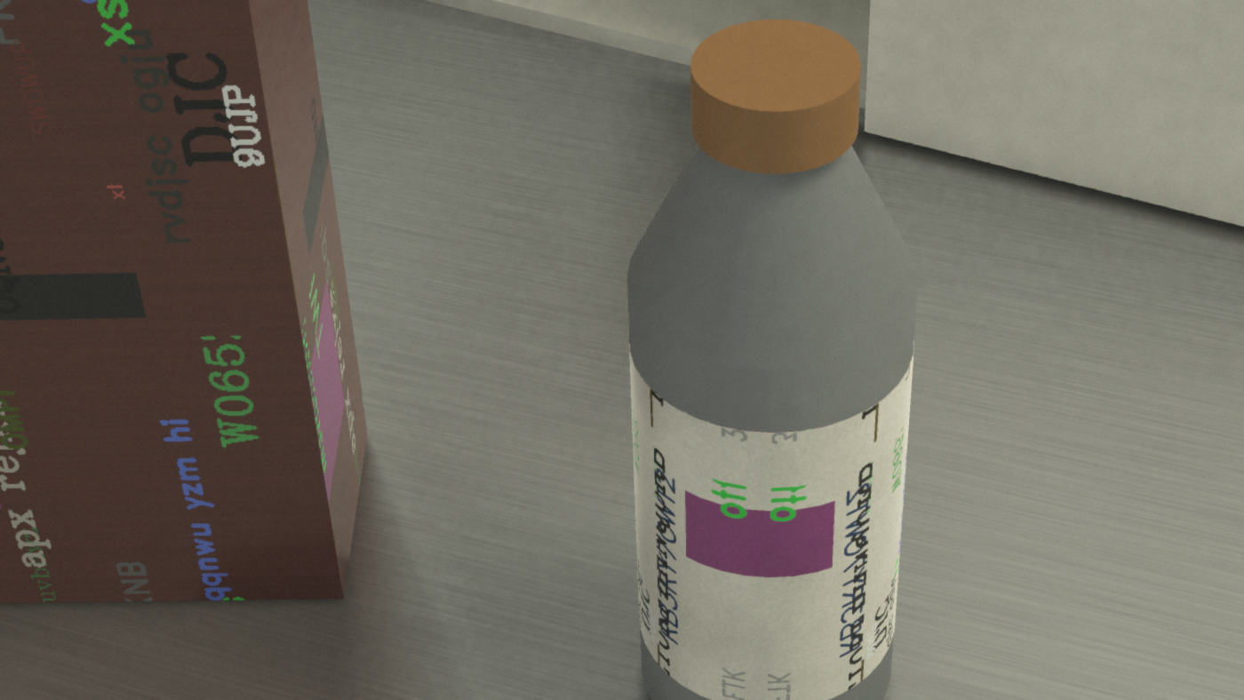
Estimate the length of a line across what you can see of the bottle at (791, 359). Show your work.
True size ≈ 5.3 cm
Opposite edges: (630, 359), (913, 359)
Size in pixels = 913 − 630 = 283 px
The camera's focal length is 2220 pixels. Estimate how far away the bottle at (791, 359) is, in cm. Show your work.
Distance from the camera = focal length × true size ÷ size in pixels = 2220 × 5.3 ÷ 283 = 41.6 cm
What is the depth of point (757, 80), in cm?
38.7
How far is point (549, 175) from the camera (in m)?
0.63
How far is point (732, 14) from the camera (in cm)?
68.6
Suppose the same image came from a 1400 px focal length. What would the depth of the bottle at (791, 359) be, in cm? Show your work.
Distance from the camera = focal length × true size ÷ size in pixels = 1400 × 5.3 ÷ 283 = 26.2 cm
